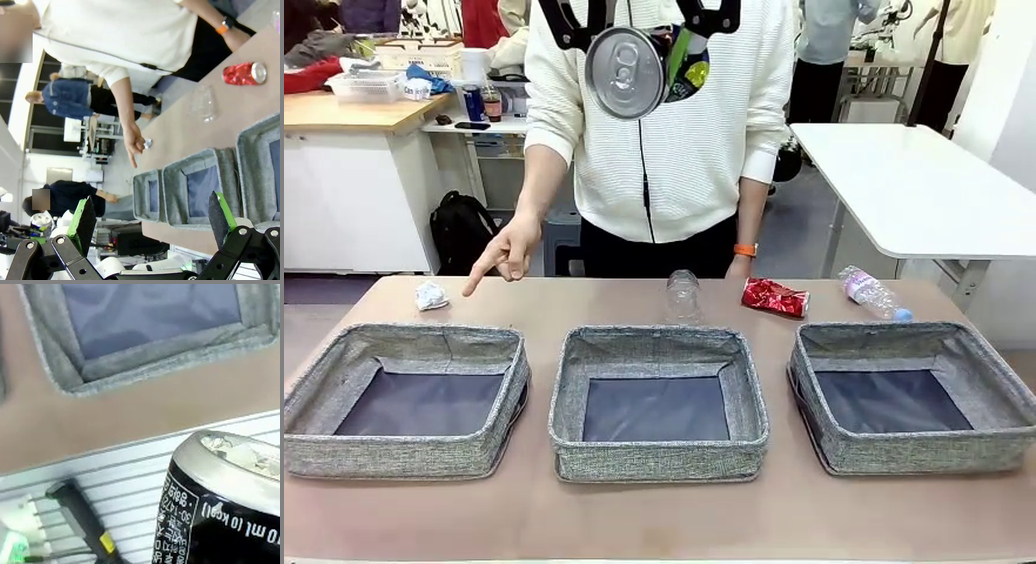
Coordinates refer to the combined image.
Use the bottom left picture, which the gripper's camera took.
> camera-to-point at 116,476 minus camera-to-point at 130,414, in cm? Digits only.
18.7
> Given the point at 196,447 and the point at 117,349, return the one closer to the camera.
point at 196,447
> What distance is there between the point at 77,446 and the point at 63,505, in cm? Digits only.
18.6
> Is it the point at 208,495 or the point at 63,505 that's farther from the camera?
point at 63,505
> In this photo, does the point at 77,446 lie less than 43 cm from the point the shot was taken from? (Y/N)
N
